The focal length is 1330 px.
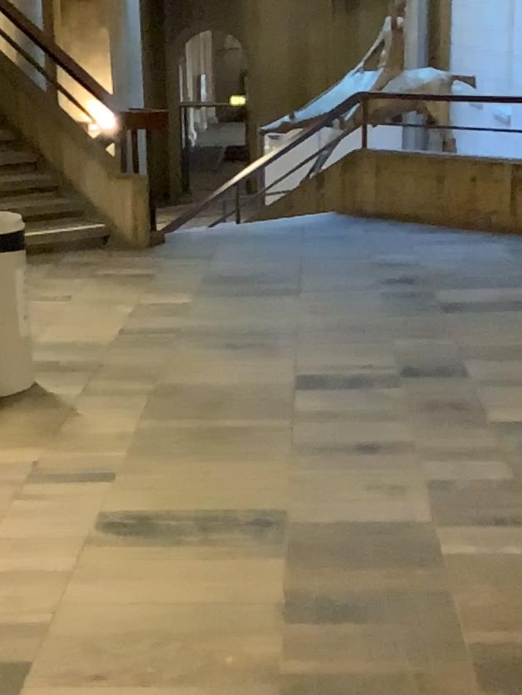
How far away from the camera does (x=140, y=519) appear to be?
13.4 feet

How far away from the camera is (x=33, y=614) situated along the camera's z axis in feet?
11.3

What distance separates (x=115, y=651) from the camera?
3238 millimetres

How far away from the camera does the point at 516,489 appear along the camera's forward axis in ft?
14.1

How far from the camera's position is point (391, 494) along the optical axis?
426cm

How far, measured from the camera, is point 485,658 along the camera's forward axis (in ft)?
10.4
